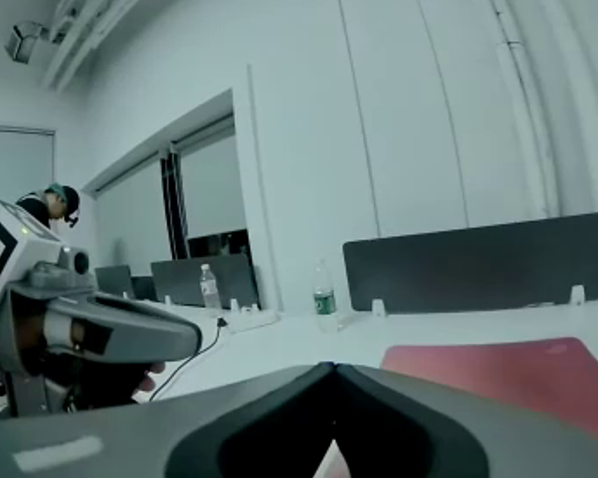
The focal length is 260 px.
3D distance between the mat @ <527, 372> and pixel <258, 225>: 1027 millimeters
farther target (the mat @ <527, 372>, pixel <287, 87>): Pixel <287, 87>
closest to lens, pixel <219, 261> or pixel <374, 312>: Pixel <374, 312>
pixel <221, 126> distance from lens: 1443 millimeters
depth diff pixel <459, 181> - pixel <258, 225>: -393 millimeters
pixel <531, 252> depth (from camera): 543 millimeters
